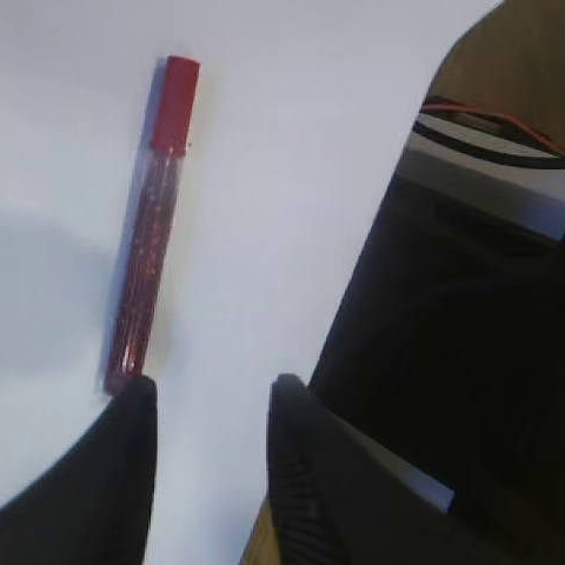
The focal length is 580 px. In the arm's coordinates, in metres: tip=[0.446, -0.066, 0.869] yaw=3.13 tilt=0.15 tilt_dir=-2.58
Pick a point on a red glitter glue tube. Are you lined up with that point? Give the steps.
Red glitter glue tube: at (150, 225)
Where the gripper would land: (175, 266)
Error right in the picture ~ -0.009 m
Error up in the picture ~ 0.019 m
Picture right, in the arm's axes = (cos(yaw), sin(yaw)) = (cos(3.13), sin(3.13)) = (-1.000, 0.012)
Picture up, in the arm's axes = (-sin(yaw), cos(yaw)) = (-0.012, -1.000)
Move = error right * picture right + error up * picture up = -0.009 * (-1.000, 0.012) + 0.019 * (-0.012, -1.000) = (0.009, -0.019) m
Goal = tip + move = (0.446, -0.066) + (0.009, -0.019) = (0.455, -0.085) m
Length of the move = sqrt(0.009**2 + (-0.019)**2) = 0.021 m
Lined up (within 0.02 m)? 0.021 >= 0.02, so no
